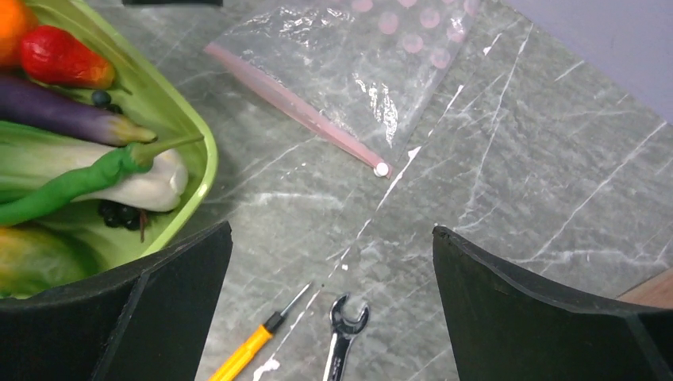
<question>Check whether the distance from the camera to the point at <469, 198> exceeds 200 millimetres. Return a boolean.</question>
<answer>True</answer>
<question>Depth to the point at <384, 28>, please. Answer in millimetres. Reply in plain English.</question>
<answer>The point at <384, 28> sits 464 millimetres from the camera.</answer>
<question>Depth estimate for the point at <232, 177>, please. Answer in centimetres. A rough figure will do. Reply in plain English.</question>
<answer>The z-distance from the camera to the point at <232, 177> is 39 centimetres.</answer>
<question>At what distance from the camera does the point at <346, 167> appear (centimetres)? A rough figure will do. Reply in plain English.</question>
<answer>Relative to the camera, the point at <346, 167> sits at a depth of 41 centimetres.</answer>
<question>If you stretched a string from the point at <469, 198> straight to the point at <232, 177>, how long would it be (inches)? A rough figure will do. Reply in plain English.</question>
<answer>distance from the point at <469, 198> to the point at <232, 177> is roughly 11 inches</answer>
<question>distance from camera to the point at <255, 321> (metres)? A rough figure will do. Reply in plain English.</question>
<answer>The camera is separated from the point at <255, 321> by 0.36 metres.</answer>
